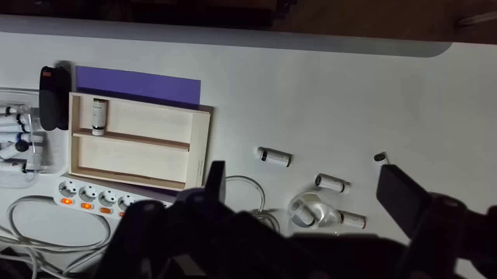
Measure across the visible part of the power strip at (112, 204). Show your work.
Real span ≈ 8.1 cm
Endpoints: (110, 217), (116, 182)
Span in pixels = √((116 − 110)² + (217 − 182)²) = 36 px
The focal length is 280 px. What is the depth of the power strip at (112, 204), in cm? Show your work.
Distance from the camera = focal length × real span / span in pixels = 280 × 8.1 / 36 = 63.0 cm
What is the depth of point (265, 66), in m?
0.597
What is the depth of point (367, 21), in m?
1.346
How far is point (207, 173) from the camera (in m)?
0.650
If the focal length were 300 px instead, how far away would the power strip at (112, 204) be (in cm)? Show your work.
Distance from the camera = focal length × real span / span in pixels = 300 × 8.1 / 36 = 67.5 cm
